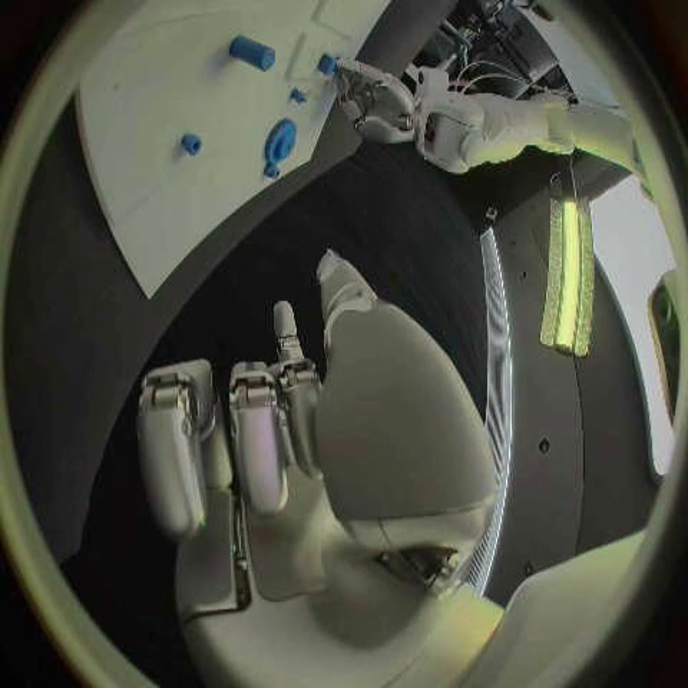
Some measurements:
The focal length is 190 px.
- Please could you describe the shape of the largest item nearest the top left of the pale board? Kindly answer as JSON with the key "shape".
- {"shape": "cylinder"}
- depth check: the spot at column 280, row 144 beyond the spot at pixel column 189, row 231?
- yes
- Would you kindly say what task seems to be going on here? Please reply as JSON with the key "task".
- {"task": "a robot hand appears to be handling small parts on a pale board"}
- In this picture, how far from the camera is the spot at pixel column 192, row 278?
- 260mm
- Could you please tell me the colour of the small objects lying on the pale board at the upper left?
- The small objects on the board are blue.
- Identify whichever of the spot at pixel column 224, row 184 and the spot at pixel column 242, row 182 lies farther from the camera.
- the spot at pixel column 242, row 182
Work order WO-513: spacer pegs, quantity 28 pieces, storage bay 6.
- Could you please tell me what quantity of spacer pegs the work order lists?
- The work order lists 28 pieces of spacer pegs.
